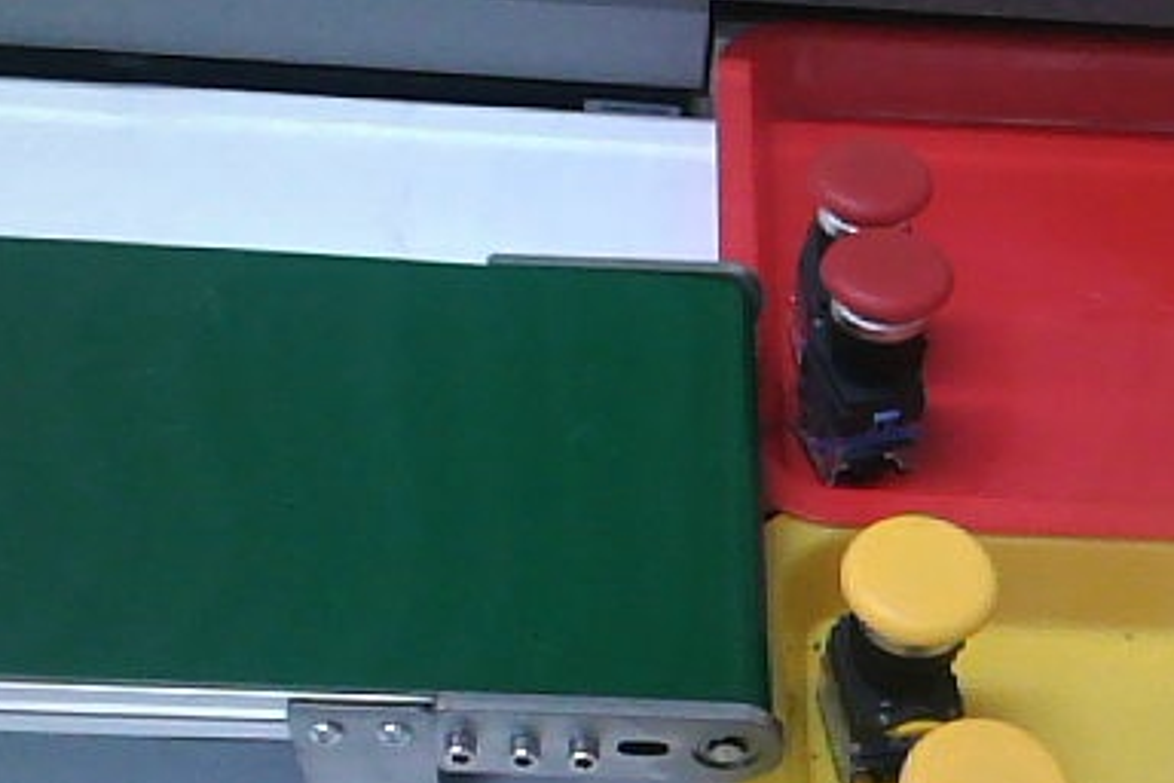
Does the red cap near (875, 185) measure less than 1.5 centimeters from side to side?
nope
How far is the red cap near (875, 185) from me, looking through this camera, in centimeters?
I'd say 44.7 centimeters.
